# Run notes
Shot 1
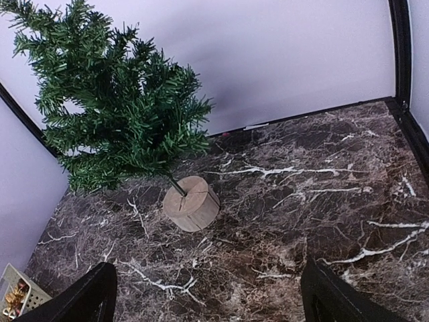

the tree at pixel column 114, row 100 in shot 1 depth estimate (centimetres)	24
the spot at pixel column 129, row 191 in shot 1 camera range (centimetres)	59
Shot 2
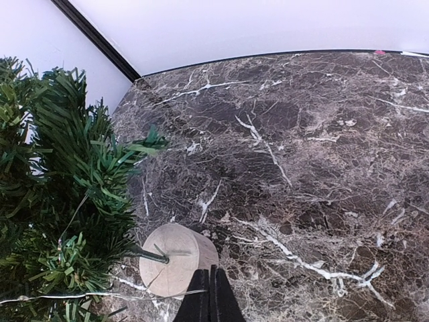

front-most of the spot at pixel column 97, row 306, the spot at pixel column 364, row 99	spot at pixel column 364, row 99
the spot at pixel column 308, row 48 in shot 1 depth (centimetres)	39
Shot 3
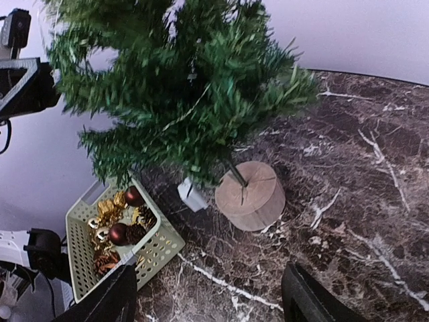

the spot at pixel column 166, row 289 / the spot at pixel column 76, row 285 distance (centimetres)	16
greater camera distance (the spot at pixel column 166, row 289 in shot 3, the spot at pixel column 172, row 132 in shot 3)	spot at pixel column 166, row 289 in shot 3
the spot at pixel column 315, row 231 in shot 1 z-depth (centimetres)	30
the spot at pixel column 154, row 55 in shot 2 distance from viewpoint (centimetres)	64
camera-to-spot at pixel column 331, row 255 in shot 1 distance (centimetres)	26
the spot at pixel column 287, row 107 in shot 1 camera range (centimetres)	51
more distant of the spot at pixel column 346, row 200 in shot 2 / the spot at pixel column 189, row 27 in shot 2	spot at pixel column 189, row 27 in shot 2
